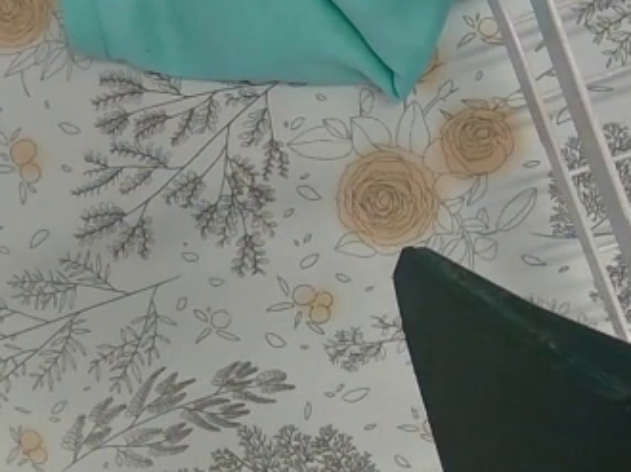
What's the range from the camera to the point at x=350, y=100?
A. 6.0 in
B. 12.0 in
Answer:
B
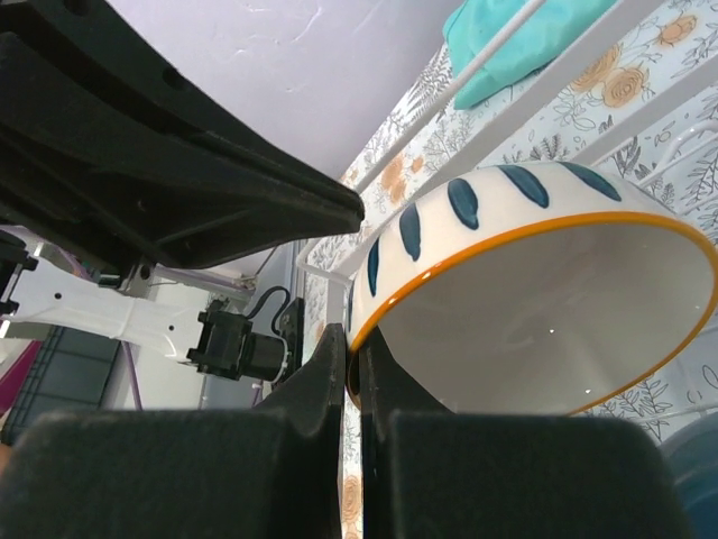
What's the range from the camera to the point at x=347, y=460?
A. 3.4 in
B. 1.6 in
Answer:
A
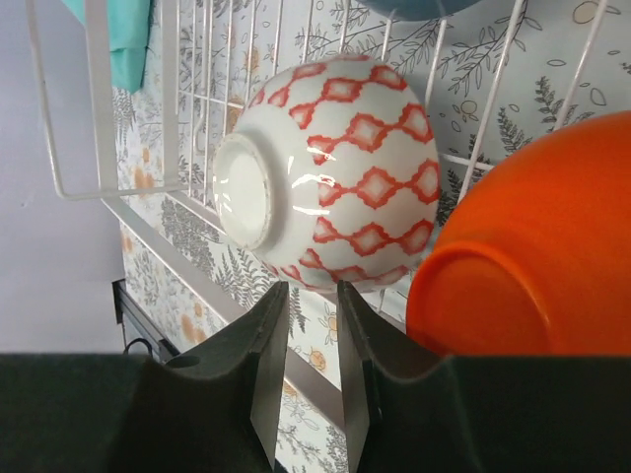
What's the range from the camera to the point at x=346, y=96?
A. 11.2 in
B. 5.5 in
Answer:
B
